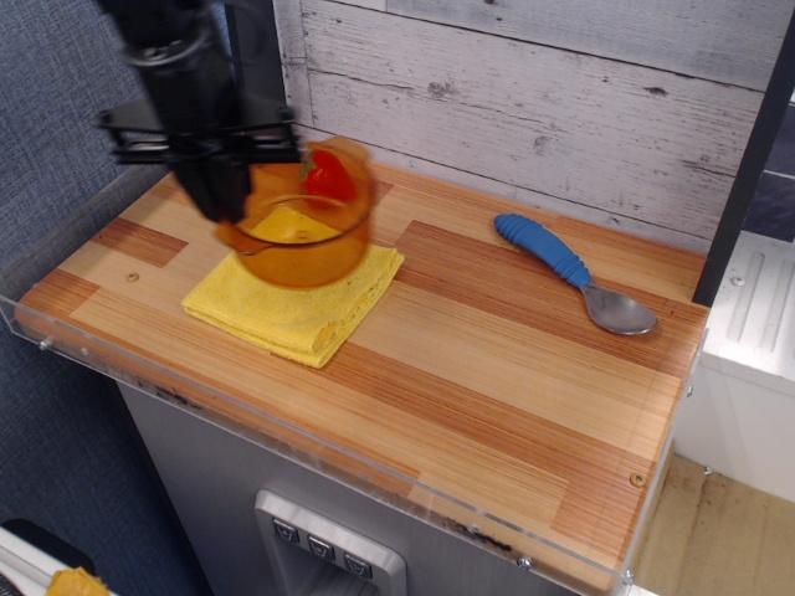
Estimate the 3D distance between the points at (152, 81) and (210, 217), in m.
0.092
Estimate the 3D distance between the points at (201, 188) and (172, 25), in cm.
9.9
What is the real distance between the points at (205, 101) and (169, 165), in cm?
4.8
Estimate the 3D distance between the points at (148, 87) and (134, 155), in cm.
5.6
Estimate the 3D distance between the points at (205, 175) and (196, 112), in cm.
5.3
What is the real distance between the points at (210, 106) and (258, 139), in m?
0.036
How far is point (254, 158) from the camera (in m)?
0.394
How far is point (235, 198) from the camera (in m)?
0.407
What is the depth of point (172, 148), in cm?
38.9
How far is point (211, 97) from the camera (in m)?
0.365
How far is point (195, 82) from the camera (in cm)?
35.0
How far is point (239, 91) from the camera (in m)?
0.389
